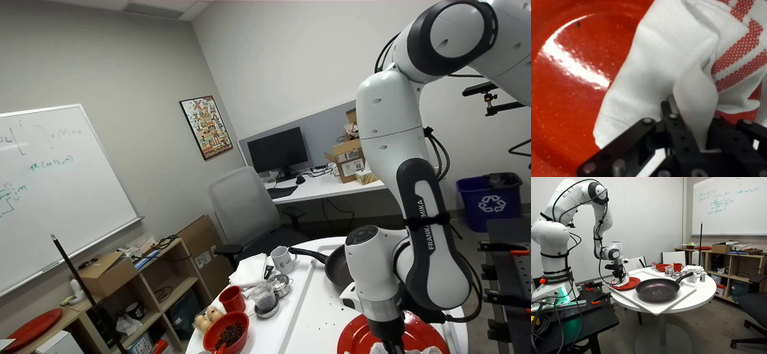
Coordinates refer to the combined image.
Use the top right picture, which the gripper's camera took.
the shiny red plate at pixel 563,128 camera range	20.1 centimetres
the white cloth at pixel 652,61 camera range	15.1 centimetres
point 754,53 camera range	13.6 centimetres
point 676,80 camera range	14.6 centimetres
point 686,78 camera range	13.6 centimetres
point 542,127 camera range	19.9 centimetres
